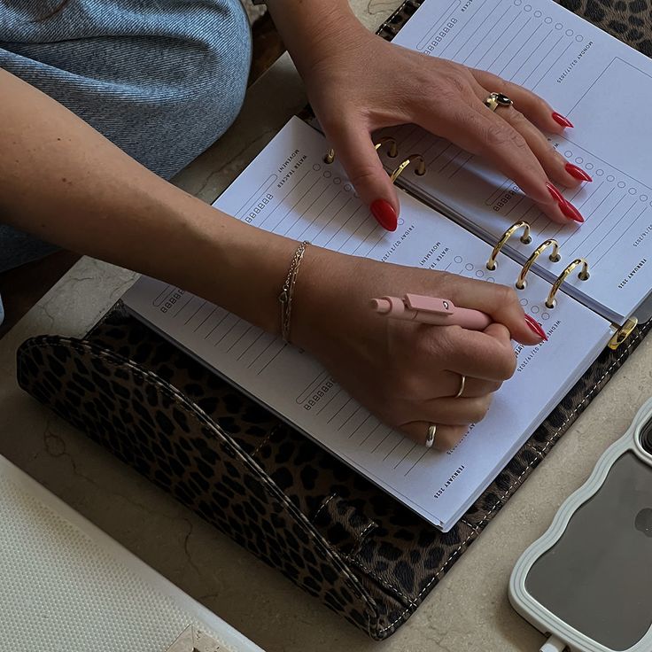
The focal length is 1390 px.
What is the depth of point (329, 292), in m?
0.732
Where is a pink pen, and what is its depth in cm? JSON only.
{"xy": [430, 312], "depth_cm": 69.6}
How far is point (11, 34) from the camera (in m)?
0.790
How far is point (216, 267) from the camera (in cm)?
74.6
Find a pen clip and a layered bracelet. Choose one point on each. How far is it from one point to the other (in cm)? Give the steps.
Pen clip: pixel (429, 304), depth ≈ 69.3 cm
Layered bracelet: pixel (290, 291), depth ≈ 73.6 cm
Difference in the image plane ≈ 7.1 cm
Depth difference = 73.6 - 69.3 = 4.3 cm
Straight-line distance = √(difference in the image plane² + depth difference²) = √(7.1² + 4.3²) = 8.3 cm
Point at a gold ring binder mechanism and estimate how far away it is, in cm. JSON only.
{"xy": [504, 239], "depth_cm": 75.6}
